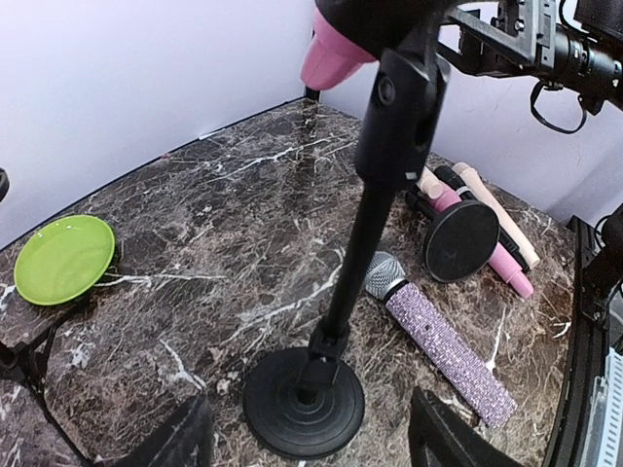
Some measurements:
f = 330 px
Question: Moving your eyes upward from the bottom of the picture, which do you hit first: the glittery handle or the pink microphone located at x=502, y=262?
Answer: the glittery handle

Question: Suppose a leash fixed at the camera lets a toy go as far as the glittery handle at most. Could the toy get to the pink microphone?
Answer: no

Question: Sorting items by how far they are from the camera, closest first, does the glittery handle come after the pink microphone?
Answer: no

